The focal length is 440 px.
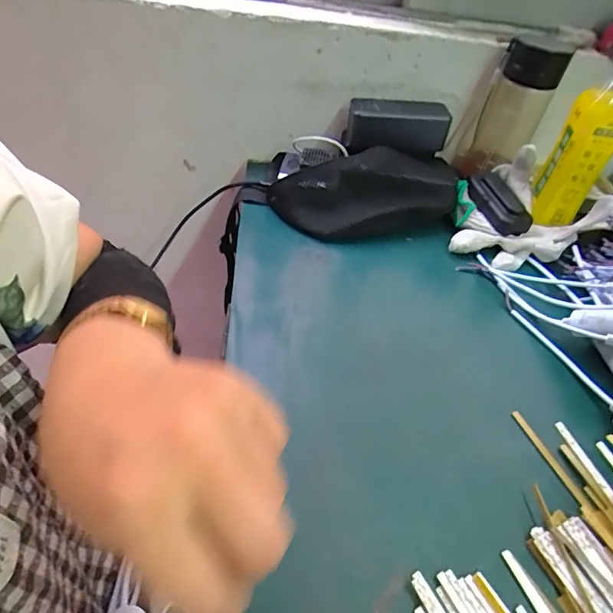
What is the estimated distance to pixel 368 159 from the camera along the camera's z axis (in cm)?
56.9

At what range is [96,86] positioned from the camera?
0.58 m

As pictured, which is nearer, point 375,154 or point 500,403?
point 500,403

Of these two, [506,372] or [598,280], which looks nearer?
[506,372]

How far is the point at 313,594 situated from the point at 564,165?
20.74 inches

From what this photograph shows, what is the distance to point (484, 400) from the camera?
1.310 ft

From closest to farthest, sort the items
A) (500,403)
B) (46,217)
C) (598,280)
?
(46,217)
(500,403)
(598,280)

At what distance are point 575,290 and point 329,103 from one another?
15.87 inches

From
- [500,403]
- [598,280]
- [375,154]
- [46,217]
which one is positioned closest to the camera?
[46,217]

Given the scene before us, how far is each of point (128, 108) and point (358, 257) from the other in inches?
14.79

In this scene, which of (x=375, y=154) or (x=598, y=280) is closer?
(x=598, y=280)

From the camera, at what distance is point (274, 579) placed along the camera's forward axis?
0.28m

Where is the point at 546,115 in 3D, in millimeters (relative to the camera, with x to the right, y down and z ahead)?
(307, -244, 557)

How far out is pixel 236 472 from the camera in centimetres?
14.7

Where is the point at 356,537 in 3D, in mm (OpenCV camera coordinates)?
(35, 160, 301)

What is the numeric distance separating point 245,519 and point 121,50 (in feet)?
1.99

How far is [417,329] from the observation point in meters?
0.45

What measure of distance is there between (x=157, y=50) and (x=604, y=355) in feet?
2.07

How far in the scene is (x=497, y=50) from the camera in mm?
546

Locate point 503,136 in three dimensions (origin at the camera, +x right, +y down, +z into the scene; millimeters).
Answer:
(289, -249, 640)

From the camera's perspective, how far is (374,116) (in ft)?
1.86

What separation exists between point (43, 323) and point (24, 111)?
494mm

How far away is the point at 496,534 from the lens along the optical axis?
31.6cm
